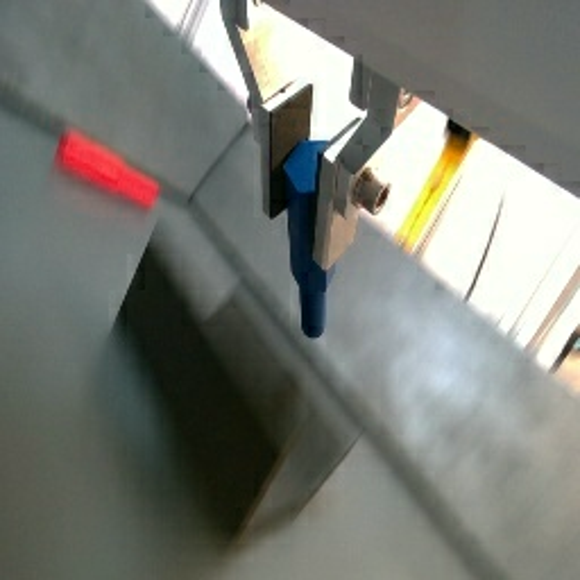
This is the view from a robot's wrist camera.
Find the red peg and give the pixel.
(103, 166)

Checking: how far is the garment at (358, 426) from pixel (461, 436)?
No garment in view.

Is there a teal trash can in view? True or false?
False.

